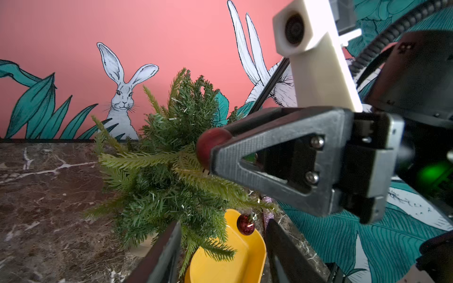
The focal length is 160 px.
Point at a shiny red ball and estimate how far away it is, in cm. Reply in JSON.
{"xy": [216, 136], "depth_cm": 9.7}
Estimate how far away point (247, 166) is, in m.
0.095
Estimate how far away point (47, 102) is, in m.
0.430
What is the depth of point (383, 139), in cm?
8.6
